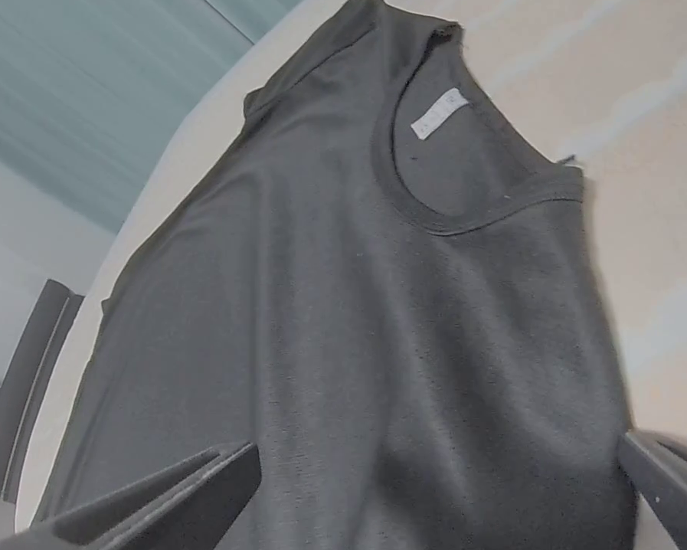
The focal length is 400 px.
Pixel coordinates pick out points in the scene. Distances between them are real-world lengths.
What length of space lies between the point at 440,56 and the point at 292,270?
0.16 m

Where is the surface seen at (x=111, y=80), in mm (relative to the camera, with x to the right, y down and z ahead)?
(-1136, -880, 1675)

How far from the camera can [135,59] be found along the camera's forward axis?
159.2cm

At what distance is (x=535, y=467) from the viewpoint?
8.6cm

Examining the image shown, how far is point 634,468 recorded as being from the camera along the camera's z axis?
0.222 ft

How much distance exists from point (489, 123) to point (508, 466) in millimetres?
143

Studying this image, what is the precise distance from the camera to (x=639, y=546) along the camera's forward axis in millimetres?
63

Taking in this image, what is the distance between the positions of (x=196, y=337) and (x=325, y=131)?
0.568 feet

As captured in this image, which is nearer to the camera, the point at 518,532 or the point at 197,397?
the point at 518,532

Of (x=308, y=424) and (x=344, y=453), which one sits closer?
(x=344, y=453)

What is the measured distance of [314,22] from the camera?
2.096 ft

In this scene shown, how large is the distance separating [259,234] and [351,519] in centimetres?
20.1

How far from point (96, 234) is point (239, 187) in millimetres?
2606

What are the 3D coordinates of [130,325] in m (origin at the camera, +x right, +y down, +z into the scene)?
(-0.244, 0.058, 0.439)

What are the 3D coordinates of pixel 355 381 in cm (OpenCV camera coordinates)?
(0.4, 4.0, 14.7)

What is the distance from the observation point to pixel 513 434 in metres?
0.09

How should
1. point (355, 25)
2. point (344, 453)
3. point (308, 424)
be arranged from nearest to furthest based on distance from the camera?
point (344, 453)
point (308, 424)
point (355, 25)

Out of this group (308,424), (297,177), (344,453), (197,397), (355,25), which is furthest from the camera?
(355,25)

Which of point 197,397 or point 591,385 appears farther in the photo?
point 197,397

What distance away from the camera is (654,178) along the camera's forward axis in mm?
97

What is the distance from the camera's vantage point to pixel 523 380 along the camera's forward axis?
99 mm

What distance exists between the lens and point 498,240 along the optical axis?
12.8 cm

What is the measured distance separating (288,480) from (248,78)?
0.83m
